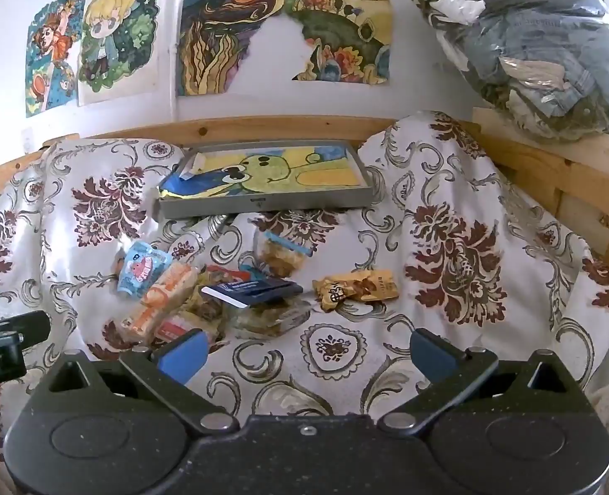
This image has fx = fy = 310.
> How far do you reckon the spot at pixel 386,76 is from the dark blue packet at 255,292 in centimetres?
roughly 65.9 centimetres
> What is the Euclidean distance between the yellow crinkly packet at 356,290 and the spot at pixel 89,194 in centimetres?
The distance is about 47.0 centimetres.
> Would you say the dark blue packet at 255,292 is behind the grey tray at 263,206, depth-wise, from the camera's view?
no
> How far does the flowery cloth at 451,260 lie from the point of view of this shot in centimetres?
It's about 35.0 centimetres away.
> Estimate the camera's range to the spot at pixel 89,194. I need it in centimetres.
Looks like 44.8 centimetres.
> Find which of the spot at pixel 143,220 and the spot at pixel 94,260 lies farther from the camera.
The spot at pixel 143,220, it's more distant.
